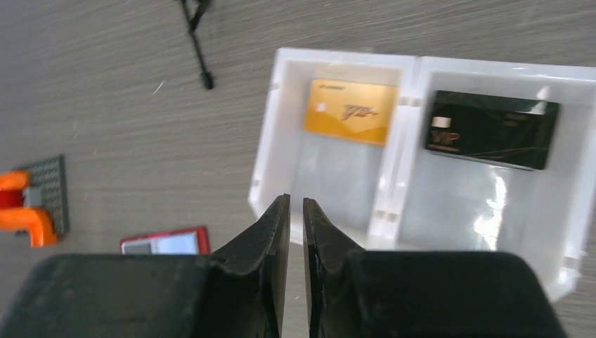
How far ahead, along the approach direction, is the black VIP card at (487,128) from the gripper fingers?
About 104 mm.
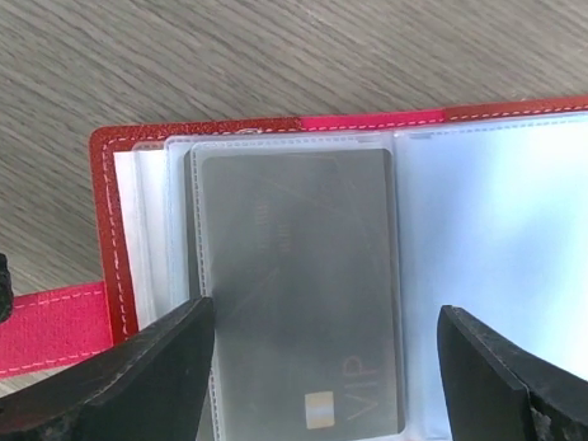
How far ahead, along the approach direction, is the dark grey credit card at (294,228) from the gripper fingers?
About 23 mm.
